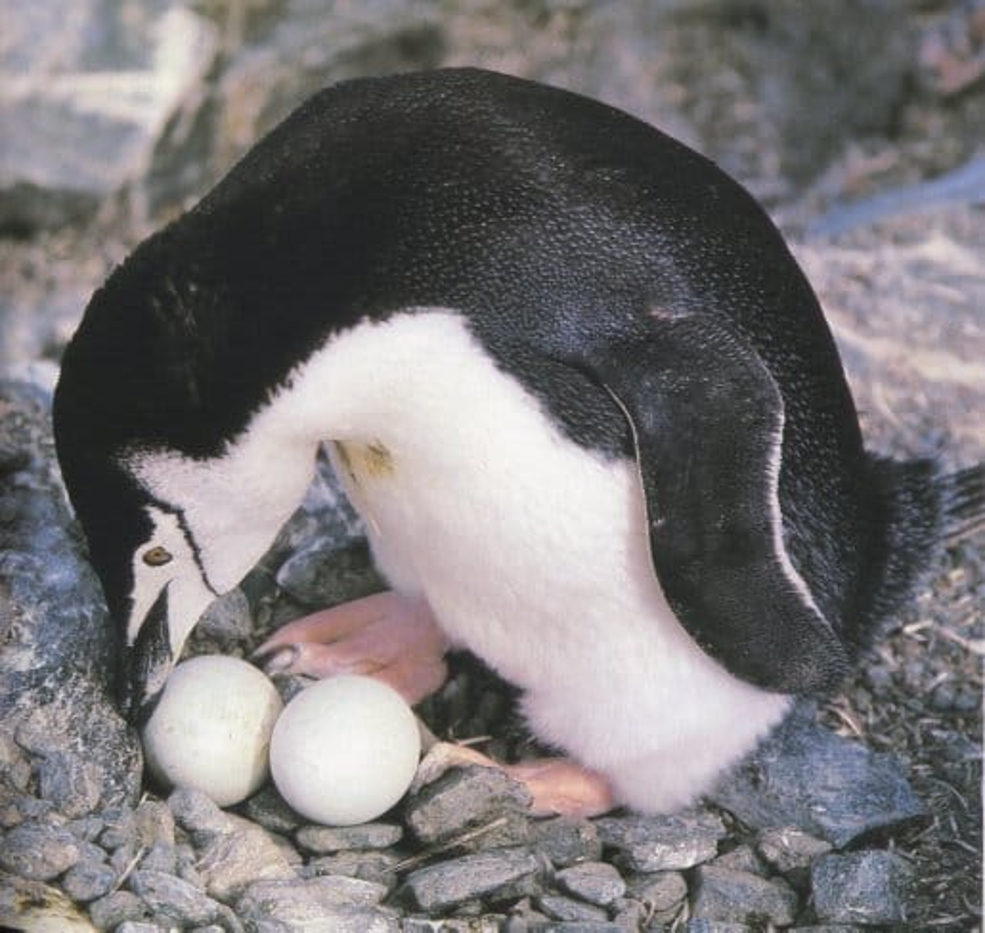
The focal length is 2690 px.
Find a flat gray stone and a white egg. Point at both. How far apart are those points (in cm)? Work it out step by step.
Flat gray stone: pixel (819, 786), depth ≈ 111.8 cm
White egg: pixel (345, 750), depth ≈ 105.2 cm
Gap across the image ≈ 19.5 cm
Depth gap = 111.8 - 105.2 = 6.6 cm
Total distance = √(gap across the image² + depth gap²) = √(19.5² + 6.6²) = 20.6 cm
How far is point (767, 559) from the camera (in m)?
1.041
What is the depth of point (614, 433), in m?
1.033
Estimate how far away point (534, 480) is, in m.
1.043
